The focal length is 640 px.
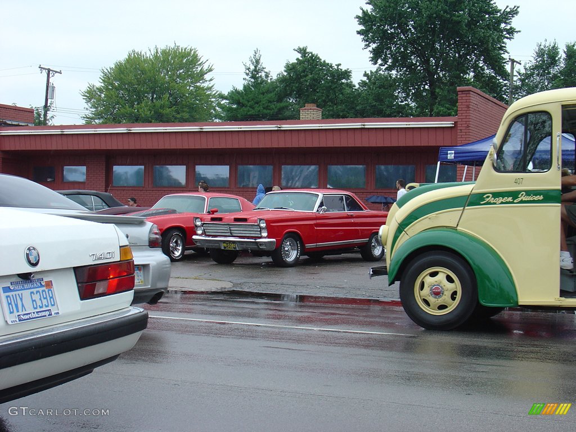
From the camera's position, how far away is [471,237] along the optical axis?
6910mm

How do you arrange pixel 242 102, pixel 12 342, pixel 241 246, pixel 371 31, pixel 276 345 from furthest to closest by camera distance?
pixel 242 102 > pixel 371 31 > pixel 241 246 > pixel 276 345 > pixel 12 342

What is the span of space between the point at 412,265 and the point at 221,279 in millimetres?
5575

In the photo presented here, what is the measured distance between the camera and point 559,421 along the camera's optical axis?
4109mm

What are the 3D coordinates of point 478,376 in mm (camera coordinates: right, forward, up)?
(1526, 5145, -1279)

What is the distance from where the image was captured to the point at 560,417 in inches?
164

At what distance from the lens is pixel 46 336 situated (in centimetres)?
339

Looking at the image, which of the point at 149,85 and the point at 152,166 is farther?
the point at 149,85

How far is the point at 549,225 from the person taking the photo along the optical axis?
6555 millimetres

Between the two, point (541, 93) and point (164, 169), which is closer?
point (541, 93)

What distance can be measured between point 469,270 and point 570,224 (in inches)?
44.4

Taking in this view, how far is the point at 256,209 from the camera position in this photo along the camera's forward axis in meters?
14.7

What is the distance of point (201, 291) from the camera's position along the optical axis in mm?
10750

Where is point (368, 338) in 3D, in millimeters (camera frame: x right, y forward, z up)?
(829, 6660, -1266)

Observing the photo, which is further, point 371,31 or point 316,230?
point 371,31

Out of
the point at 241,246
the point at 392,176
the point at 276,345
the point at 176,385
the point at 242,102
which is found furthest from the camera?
the point at 242,102

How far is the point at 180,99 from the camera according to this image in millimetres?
71312

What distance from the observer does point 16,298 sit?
331 cm

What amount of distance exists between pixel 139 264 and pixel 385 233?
10.2ft

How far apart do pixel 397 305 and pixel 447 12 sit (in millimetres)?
42246

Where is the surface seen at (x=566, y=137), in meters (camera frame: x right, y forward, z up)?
(3.15, 7.27, 0.89)

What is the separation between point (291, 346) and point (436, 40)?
46528 millimetres

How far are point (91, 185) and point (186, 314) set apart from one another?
18357mm
